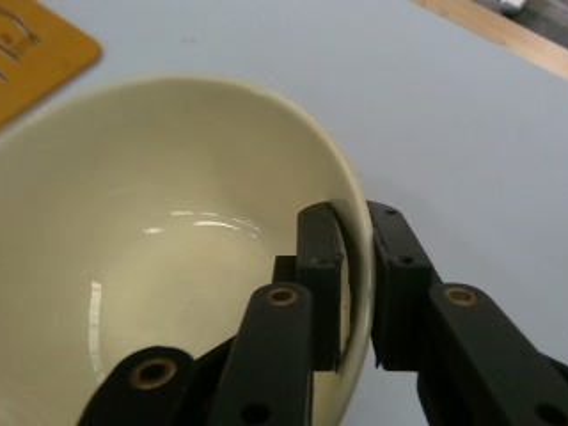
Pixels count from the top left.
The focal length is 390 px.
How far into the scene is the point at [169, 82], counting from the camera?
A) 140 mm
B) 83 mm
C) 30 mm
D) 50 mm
A) 140 mm

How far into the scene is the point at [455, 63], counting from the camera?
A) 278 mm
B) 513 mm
A) 278 mm

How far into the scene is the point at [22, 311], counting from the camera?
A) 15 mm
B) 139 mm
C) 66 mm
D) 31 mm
B) 139 mm

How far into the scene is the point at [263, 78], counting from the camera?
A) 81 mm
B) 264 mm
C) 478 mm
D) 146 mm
B) 264 mm

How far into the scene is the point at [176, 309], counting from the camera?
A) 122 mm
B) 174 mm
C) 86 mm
B) 174 mm

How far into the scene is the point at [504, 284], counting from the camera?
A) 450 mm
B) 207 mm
B) 207 mm

